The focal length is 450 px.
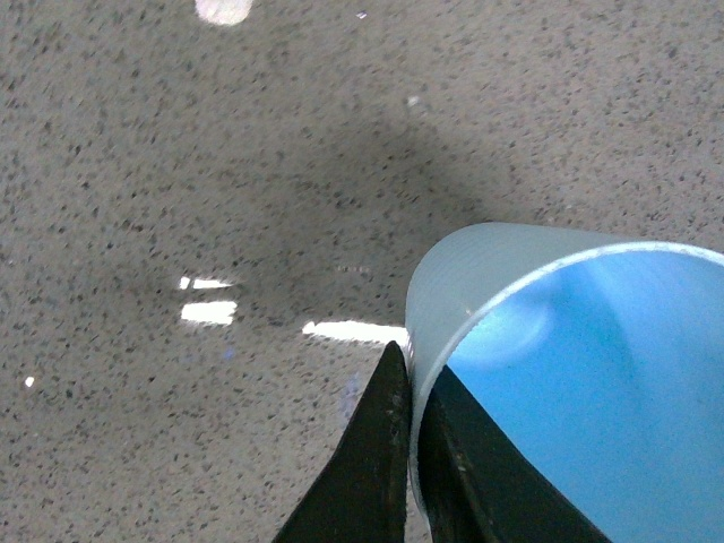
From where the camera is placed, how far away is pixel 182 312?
6.76 inches

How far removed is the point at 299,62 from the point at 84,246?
0.102 m

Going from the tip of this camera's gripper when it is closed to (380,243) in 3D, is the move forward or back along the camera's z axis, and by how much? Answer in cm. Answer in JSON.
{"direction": "forward", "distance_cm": 8.0}

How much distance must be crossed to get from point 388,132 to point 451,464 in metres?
0.137

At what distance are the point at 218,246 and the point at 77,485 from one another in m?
0.110

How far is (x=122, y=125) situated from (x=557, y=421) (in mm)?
176

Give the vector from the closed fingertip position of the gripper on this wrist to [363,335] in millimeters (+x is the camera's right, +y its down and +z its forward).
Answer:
(-9, 5, 86)

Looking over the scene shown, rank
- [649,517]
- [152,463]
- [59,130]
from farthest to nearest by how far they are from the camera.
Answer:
[152,463], [59,130], [649,517]

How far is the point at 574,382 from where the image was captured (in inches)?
5.81

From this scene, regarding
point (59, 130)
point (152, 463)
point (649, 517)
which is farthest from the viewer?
point (152, 463)

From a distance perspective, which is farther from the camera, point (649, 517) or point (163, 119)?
point (163, 119)

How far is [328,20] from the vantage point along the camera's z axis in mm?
165

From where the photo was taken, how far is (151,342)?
171 mm

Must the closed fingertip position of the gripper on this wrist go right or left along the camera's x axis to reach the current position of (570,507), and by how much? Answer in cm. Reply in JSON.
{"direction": "right", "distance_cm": 1.7}

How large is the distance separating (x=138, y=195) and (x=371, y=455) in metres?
0.137

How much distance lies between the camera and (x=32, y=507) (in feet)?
0.567

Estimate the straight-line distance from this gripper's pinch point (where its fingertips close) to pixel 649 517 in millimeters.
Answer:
72

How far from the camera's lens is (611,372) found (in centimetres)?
13.8

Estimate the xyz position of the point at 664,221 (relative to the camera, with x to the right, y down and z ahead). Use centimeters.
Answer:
(14.0, -2.6, 20.7)

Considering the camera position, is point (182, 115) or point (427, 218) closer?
point (182, 115)

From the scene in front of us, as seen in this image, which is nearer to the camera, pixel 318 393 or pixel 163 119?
pixel 163 119

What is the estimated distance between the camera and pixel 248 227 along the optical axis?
0.171 meters

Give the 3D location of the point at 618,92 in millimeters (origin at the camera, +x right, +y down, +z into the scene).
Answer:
(110, -80, 192)

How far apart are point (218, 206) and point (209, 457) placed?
10.2cm

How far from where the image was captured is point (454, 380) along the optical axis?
3.31 inches

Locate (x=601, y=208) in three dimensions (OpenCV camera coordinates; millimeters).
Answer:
(107, -31, 200)

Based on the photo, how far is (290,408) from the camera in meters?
0.187
